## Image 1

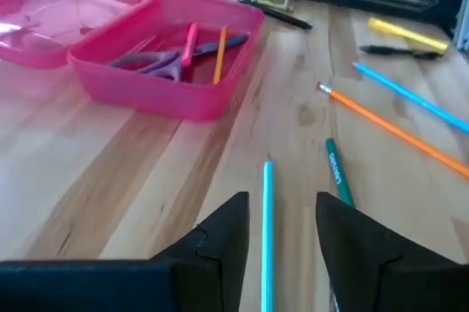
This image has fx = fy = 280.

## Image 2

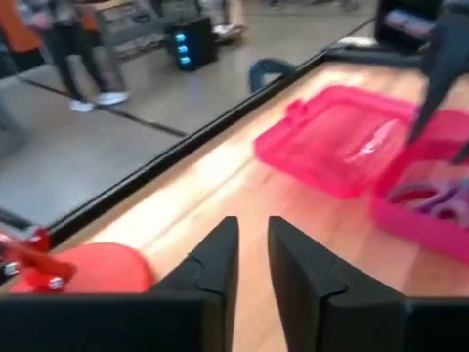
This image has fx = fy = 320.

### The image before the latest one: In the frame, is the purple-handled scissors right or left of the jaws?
left

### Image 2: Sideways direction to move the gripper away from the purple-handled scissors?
left

